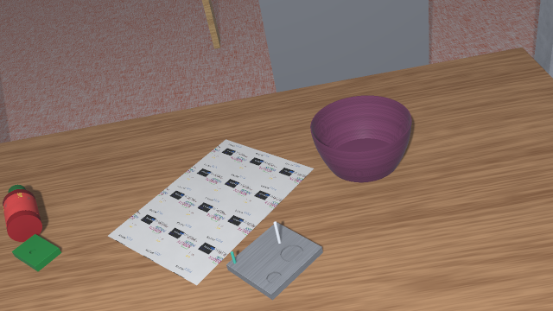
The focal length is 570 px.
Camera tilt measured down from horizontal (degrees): 36
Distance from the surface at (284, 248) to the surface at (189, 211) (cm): 20.3
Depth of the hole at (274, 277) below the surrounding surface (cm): 0.3
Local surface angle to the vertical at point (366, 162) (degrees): 11
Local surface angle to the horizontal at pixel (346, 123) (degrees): 72
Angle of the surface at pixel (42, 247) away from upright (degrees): 90
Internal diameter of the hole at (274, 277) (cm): 2.1
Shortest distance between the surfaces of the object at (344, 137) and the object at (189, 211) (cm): 2.4
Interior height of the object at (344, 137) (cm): 7.7
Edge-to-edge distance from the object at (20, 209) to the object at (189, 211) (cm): 11.9
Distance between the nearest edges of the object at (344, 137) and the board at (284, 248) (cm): 13.3
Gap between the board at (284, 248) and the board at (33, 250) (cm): 29.2
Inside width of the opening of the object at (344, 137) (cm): 16.2
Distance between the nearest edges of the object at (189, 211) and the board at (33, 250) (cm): 7.6
